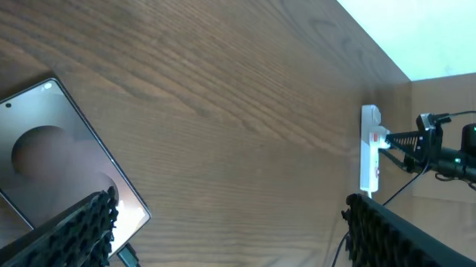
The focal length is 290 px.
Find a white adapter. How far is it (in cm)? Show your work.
Location: (373, 132)
Edge pixels: (374, 192), (375, 106)
Size in the image = sqrt((375 - 374)^2 + (192 - 106)^2) = 86 px
Physical size: about 20.6 cm
Depth = focal length * physical size / size in the image = 290 * 20.6 / 86 = 69.5 cm
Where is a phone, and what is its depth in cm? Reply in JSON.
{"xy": [29, 142], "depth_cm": 22.4}
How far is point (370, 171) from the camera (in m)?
0.666
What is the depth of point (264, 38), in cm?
45.9
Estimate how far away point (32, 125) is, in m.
0.226
